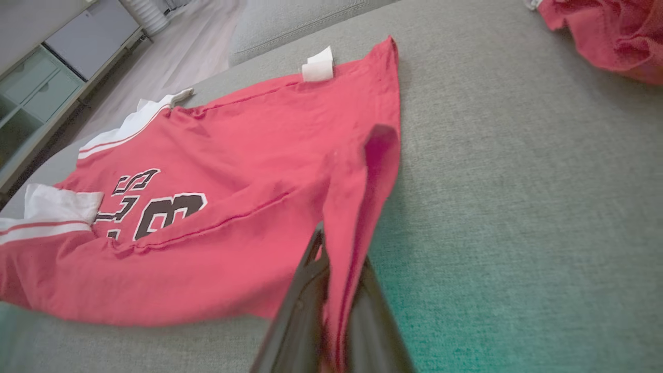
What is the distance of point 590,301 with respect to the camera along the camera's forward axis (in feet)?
0.314

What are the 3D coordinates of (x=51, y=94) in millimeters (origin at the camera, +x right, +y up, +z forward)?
(-1837, 739, 1564)

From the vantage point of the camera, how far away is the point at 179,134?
9.18 inches

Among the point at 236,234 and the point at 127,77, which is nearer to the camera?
the point at 236,234

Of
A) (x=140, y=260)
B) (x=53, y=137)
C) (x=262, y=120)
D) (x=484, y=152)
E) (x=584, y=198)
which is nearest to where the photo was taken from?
(x=584, y=198)

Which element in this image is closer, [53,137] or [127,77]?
[53,137]

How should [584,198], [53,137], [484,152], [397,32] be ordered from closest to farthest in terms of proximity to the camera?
[584,198] < [484,152] < [397,32] < [53,137]

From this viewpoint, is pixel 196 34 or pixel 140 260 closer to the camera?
pixel 140 260

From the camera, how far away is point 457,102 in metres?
0.163

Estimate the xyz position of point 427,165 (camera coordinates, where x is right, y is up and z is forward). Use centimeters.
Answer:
(5.5, 2.4, 14.7)

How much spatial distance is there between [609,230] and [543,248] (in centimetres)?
2.8

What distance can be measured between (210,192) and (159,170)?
79 mm

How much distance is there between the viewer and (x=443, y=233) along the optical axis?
12.6cm

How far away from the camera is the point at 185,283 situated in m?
0.148

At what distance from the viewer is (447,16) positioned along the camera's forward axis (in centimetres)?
22.6

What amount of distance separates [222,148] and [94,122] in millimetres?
2236

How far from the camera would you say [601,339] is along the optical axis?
9.0cm

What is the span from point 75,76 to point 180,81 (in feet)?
3.083

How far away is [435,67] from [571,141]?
4.10 inches

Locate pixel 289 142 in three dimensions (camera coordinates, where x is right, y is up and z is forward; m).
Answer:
(-0.031, 0.047, 0.187)

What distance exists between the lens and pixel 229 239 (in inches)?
6.02

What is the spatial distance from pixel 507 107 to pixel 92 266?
295mm

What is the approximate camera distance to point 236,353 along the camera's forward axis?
0.435 ft
